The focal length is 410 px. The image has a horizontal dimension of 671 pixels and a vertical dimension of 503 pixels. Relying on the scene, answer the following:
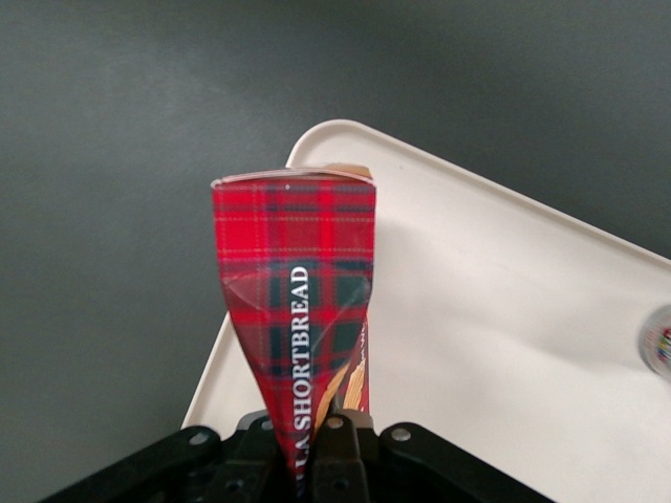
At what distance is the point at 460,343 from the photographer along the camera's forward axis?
28.2 centimetres

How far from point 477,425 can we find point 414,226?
0.486ft

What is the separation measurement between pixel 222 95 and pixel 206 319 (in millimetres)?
150

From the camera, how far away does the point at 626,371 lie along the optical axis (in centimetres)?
28.6

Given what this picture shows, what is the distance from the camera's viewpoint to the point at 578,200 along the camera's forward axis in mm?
280

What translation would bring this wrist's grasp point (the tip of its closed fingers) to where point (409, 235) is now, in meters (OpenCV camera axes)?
(0.060, -0.067, 0.111)

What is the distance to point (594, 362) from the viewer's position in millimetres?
285

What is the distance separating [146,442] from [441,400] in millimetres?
209

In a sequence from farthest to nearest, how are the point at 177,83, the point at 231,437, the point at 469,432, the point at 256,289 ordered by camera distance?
the point at 469,432 > the point at 177,83 > the point at 231,437 > the point at 256,289

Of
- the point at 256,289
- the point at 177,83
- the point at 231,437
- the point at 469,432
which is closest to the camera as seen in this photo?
the point at 256,289

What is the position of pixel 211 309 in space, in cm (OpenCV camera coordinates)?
(-8.7, 3.6, 27.8)

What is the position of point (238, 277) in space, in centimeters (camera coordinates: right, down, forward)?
(-2.3, 0.5, 9.5)

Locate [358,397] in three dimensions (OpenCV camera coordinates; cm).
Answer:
(0.8, 6.0, 17.3)

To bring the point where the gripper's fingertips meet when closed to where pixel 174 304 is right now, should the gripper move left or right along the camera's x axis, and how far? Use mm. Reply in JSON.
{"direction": "left", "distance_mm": 100}

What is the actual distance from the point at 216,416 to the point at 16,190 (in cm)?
20.2

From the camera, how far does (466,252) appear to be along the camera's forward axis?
10.91 inches

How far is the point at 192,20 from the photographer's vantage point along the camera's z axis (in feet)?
0.863

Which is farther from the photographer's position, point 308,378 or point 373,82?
point 373,82

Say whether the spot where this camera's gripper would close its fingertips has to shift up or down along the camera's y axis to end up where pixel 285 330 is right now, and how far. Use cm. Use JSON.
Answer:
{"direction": "up", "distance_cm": 3.5}

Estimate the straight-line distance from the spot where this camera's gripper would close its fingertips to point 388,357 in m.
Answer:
0.127

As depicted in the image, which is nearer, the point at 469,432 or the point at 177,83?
the point at 177,83

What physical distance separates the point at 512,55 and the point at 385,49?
0.086m

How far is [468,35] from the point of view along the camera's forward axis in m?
0.269

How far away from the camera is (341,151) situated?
0.269 m

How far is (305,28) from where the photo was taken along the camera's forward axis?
266 mm

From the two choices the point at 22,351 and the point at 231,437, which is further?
the point at 22,351

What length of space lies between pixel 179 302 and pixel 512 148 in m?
0.250
